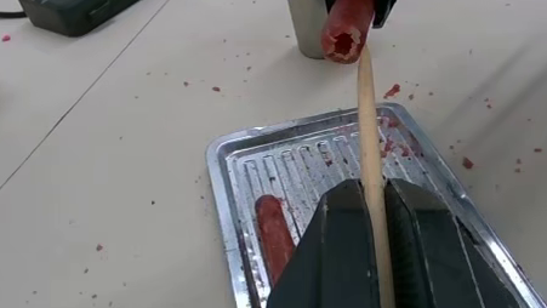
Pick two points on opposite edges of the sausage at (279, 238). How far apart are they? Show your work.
True size ≈ 1.6 cm
Opposite edges: (261, 242), (291, 236)
Size in the image = √((291 - 261)² + (242 - 236)²) = 31 px
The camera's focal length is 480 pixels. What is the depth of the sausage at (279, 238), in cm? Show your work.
Distance = focal length × true size / size in the image = 480 × 1.6 / 31 = 24.8 cm
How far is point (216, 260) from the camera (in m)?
0.252
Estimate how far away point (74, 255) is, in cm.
26.4
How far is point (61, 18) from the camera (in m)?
0.429
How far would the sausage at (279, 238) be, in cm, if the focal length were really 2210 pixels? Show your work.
Distance = focal length × true size / size in the image = 2210 × 1.6 / 31 = 114.1 cm
